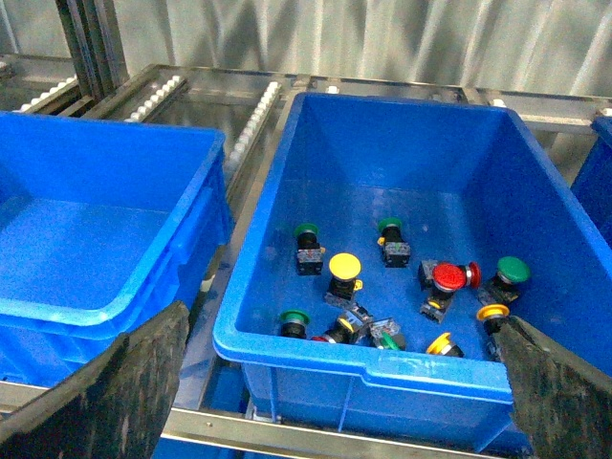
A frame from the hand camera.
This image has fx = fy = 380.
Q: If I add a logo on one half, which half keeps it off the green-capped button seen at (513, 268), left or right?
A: left
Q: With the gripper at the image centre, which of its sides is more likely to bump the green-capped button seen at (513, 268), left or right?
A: right
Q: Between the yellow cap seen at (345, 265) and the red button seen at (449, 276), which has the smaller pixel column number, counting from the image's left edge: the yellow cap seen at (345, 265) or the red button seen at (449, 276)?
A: the yellow cap
